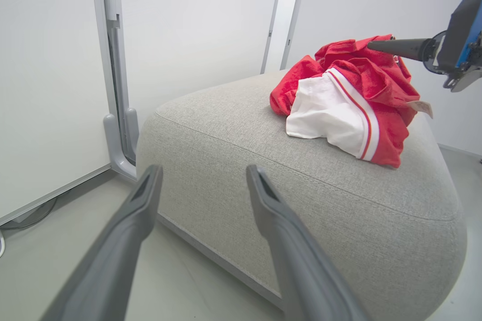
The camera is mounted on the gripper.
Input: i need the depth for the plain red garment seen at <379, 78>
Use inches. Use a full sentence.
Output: The z-distance from the camera to the plain red garment seen at <379, 78> is 10.9 inches.
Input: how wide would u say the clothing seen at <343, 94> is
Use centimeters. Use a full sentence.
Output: The span of the clothing seen at <343, 94> from edge to edge is 18.2 centimeters.
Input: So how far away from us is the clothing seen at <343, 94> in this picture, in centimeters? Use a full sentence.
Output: The clothing seen at <343, 94> sits 30.2 centimeters from the camera.
